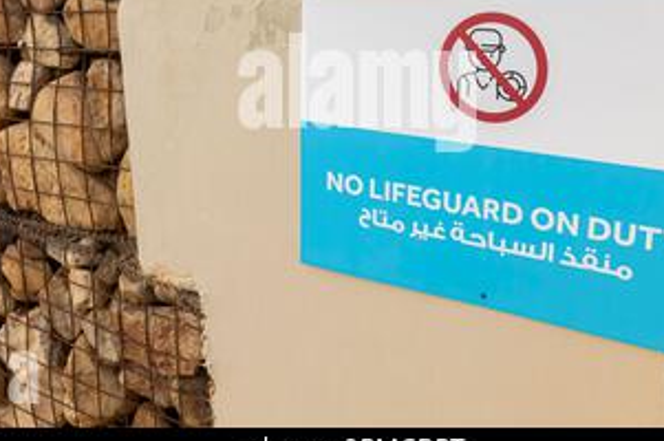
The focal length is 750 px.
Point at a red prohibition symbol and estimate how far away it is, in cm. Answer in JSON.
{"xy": [490, 67], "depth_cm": 163.0}
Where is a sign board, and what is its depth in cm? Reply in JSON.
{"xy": [528, 148], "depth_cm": 161.4}
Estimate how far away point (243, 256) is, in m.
2.029
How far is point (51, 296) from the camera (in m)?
2.414
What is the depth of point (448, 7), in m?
1.661
